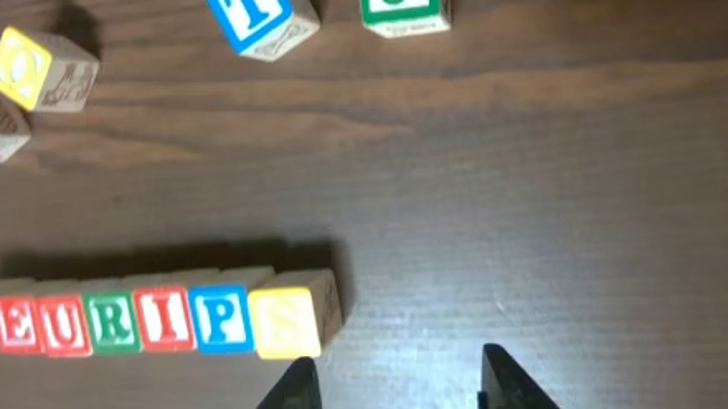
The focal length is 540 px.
Which of the two, the spot at pixel 142,183 or the spot at pixel 606,7, is further from the camera?
That's the spot at pixel 142,183.
Measure the spot at pixel 575,259 to the spot at pixel 142,183, straight line.
About 21.2 centimeters, straight-line.
Where along the depth axis is the spot at pixel 124,388, counting from the camera?
Estimated at 30.3 centimeters.
Please tell me the depth of the spot at pixel 304,329 as seen from the camera.
Estimated at 22.8 centimeters.
How much distance lies between the spot at pixel 586,147 and the spot at pixel 606,7, point to point?
About 5.4 centimeters, straight-line.
Between the spot at pixel 304,329 and the spot at pixel 535,307, what's the distance?
9.9 centimeters
Find the distance between the spot at pixel 586,147 and the camera.
Estimated at 21.2 centimeters.
Give me the range from the camera to the spot at pixel 535,307.
It's 22.8 centimeters away.
